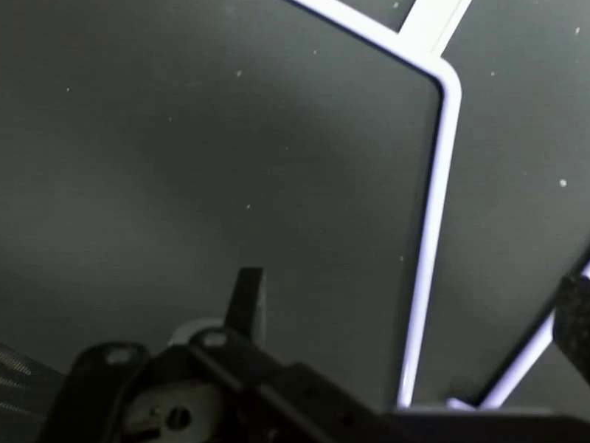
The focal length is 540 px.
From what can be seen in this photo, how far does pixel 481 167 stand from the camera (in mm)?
226

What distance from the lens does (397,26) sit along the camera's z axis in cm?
21.4

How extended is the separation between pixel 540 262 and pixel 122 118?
196 mm

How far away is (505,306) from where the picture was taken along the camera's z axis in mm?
243

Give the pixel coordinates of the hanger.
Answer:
(442, 162)

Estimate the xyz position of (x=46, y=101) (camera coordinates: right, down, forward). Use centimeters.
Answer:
(-11.2, -5.4, 25.0)

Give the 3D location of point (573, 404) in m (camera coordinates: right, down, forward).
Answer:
(0.132, 0.087, 0.252)

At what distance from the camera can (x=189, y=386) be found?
11.1 cm

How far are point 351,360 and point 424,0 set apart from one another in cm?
16.5

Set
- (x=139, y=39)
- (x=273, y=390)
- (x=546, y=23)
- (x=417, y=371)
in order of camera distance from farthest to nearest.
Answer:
(x=417, y=371) → (x=139, y=39) → (x=546, y=23) → (x=273, y=390)

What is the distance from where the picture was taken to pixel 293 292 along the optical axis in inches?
10.18

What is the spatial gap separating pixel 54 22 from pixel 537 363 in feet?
0.868

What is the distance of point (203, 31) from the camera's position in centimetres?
22.8

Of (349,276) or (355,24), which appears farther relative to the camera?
(349,276)

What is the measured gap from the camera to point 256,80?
23.0 cm

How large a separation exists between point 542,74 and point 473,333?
117 millimetres

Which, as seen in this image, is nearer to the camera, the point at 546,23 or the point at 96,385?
the point at 96,385

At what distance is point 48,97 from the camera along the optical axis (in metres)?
0.249
